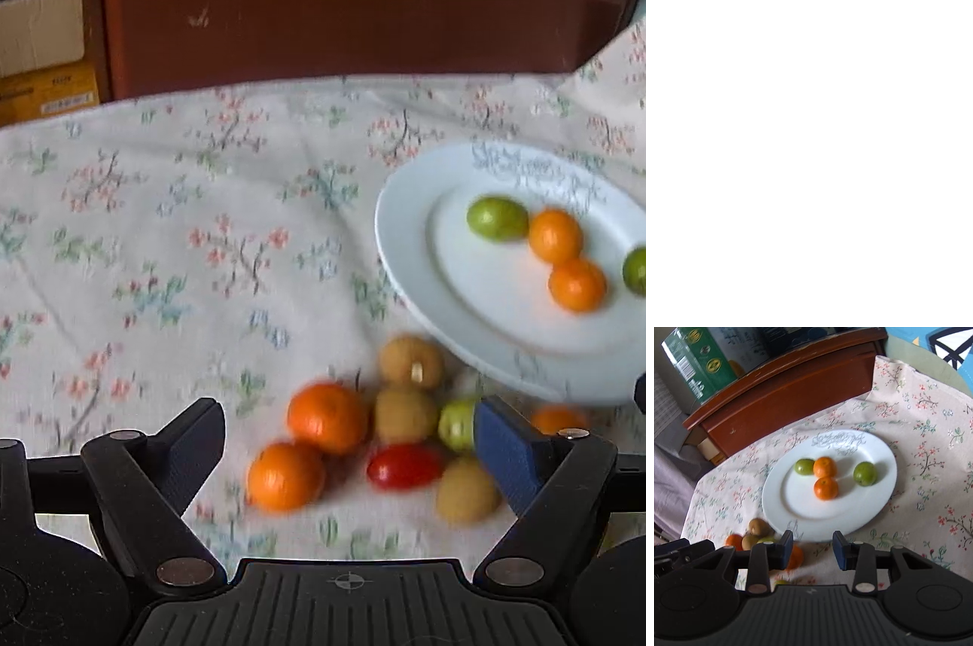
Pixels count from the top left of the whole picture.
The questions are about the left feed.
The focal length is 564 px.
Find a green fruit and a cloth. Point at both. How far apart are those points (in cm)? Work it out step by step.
Green fruit: pixel (454, 425), depth ≈ 22.1 cm
Cloth: pixel (123, 243), depth ≈ 28.7 cm
Offset in the image plane ≈ 18.3 cm
Depth offset = 28.7 - 22.1 = 6.6 cm
Total distance = √(offset in the image plane² + depth offset²) = √(18.3² + 6.6²) = 19.5 cm
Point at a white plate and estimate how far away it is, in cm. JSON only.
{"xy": [500, 332], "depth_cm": 27.1}
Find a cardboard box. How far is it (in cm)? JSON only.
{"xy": [27, 54], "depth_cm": 40.7}
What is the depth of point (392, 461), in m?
0.208
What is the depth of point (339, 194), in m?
0.336
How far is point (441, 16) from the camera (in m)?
0.388
